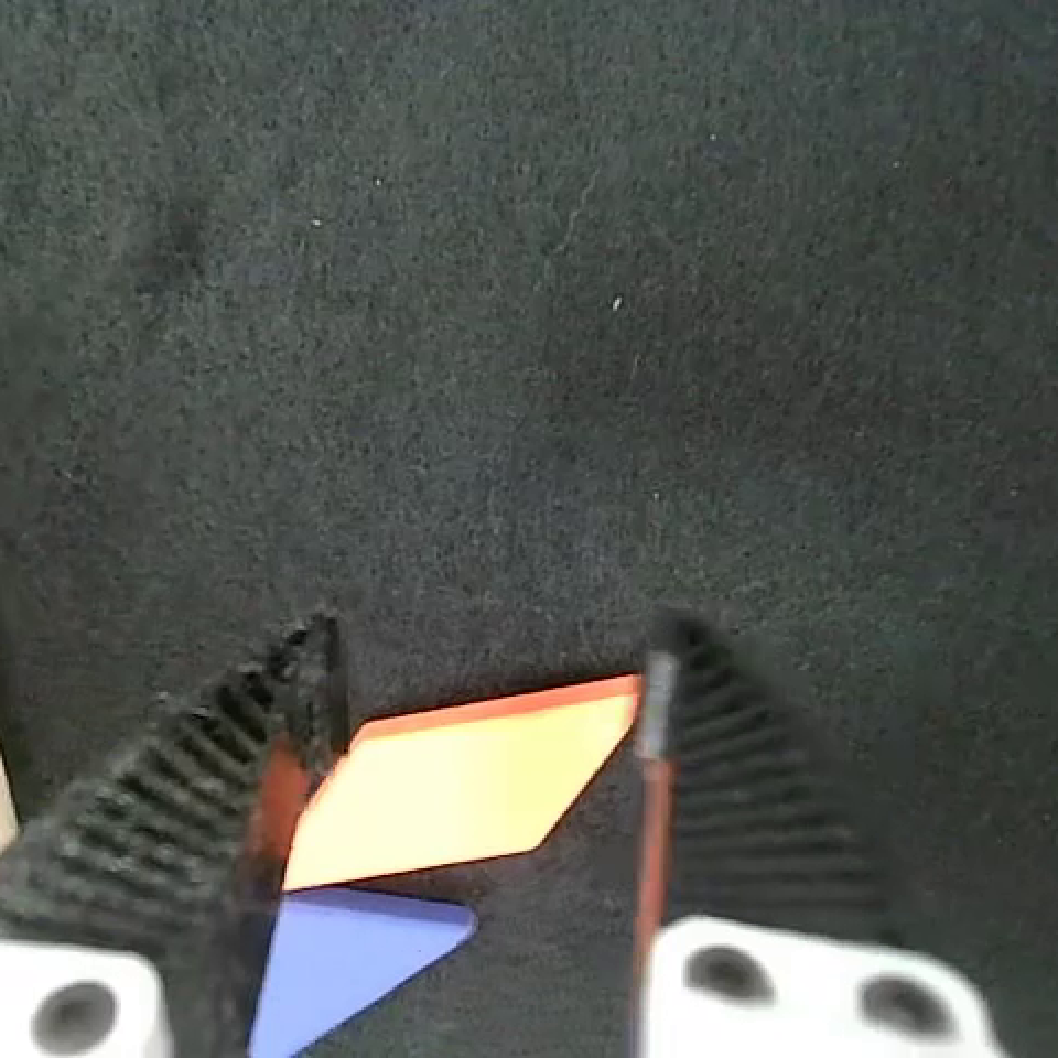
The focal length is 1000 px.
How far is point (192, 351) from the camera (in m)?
0.16
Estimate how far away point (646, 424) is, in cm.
15.7
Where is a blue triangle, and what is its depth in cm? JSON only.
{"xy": [342, 959], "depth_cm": 17.3}
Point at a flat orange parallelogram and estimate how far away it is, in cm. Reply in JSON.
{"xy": [452, 787], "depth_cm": 16.5}
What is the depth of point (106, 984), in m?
0.07
